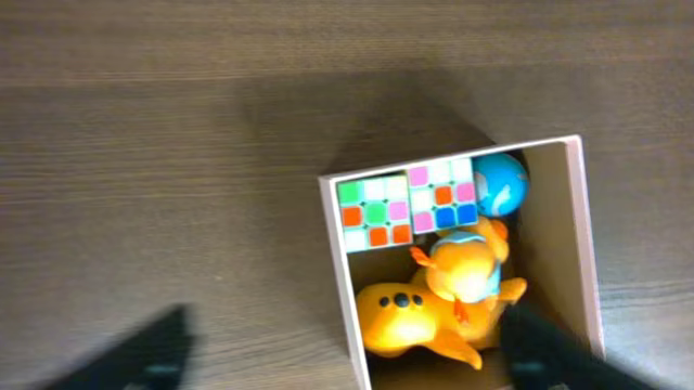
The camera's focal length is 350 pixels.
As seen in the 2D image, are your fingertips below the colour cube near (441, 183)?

yes

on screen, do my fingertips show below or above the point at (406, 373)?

above

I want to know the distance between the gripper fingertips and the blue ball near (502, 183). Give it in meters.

roughly 0.241 meters

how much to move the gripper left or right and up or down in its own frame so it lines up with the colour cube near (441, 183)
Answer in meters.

0.077 meters right, then 0.046 meters down

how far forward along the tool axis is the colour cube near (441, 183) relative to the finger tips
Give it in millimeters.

roughly 192 millimeters

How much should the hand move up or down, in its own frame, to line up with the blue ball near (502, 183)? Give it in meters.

0.048 meters down

